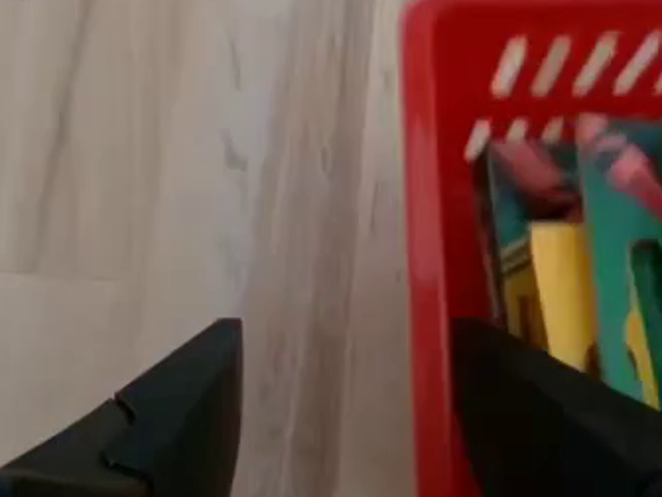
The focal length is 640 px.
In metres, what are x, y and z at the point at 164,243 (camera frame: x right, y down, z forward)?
(-0.039, -0.001, 0.146)

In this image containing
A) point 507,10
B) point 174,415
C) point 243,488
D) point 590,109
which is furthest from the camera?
point 243,488

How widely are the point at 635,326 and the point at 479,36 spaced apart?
5.0 centimetres

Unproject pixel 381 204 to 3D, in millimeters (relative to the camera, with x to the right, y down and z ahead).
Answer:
(11, -10, 147)

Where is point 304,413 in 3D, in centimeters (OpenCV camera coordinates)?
(-0.6, 3.5, 13.8)

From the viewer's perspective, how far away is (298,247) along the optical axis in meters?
0.145

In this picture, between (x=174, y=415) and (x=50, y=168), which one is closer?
(x=174, y=415)

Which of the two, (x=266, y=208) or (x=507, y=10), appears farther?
(x=266, y=208)

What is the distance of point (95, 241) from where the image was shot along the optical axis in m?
0.146

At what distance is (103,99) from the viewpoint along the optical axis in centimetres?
15.3

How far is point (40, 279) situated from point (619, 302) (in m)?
0.120

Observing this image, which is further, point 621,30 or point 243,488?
point 243,488

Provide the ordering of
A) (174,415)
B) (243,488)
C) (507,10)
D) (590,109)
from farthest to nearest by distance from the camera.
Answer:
(243,488), (590,109), (507,10), (174,415)

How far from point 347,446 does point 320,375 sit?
0.016m

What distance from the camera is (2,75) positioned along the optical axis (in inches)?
6.06

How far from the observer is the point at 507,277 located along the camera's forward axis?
114mm

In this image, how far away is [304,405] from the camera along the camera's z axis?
0.455 feet

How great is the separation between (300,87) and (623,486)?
114 mm

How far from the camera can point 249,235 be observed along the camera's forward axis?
0.478 feet

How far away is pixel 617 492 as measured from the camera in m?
0.064

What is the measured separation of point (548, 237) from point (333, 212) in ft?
0.179

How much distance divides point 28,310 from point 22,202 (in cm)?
2.6

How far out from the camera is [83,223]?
14.7cm
